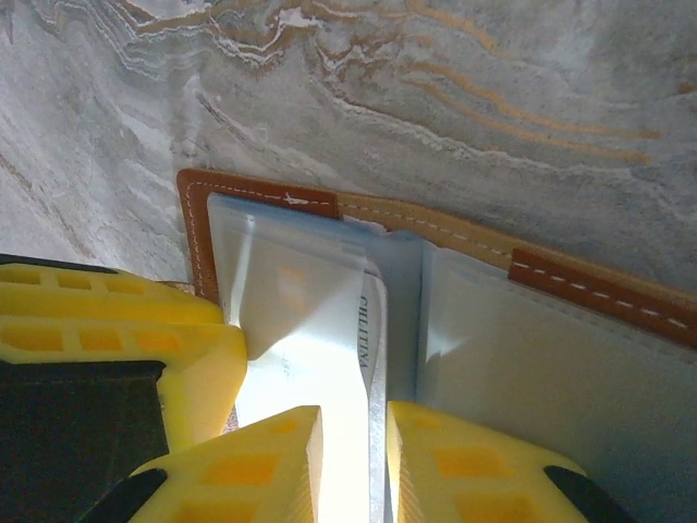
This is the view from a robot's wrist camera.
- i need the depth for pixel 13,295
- Pixel 13,295 appears at a camera distance of 9.9 cm.
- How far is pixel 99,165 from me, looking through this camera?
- The image puts pixel 99,165 at a depth of 15.9 cm.
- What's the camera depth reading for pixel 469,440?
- The depth at pixel 469,440 is 7.2 cm.
